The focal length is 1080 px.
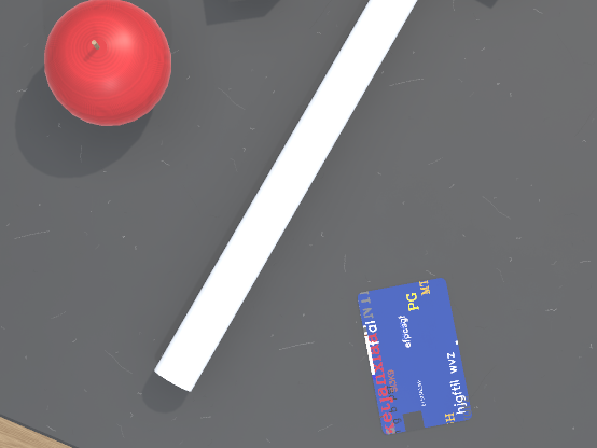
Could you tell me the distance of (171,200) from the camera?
2.143 feet

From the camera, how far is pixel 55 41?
1.981 ft

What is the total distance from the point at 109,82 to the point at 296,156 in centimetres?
11.6

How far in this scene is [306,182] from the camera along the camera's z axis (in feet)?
2.08

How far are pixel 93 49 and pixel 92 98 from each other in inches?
1.08

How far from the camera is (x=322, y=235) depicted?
65.1cm

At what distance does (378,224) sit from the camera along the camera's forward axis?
2.138ft

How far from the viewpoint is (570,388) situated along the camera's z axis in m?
0.64

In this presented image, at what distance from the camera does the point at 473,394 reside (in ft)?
2.10

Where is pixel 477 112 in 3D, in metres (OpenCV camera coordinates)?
(0.109, -0.068, 0.659)

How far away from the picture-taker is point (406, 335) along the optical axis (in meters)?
0.64

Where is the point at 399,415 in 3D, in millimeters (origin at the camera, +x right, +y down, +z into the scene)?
(60, 114, 639)

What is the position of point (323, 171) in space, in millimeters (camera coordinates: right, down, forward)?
(15, -32, 655)

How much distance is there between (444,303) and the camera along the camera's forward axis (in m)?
0.65
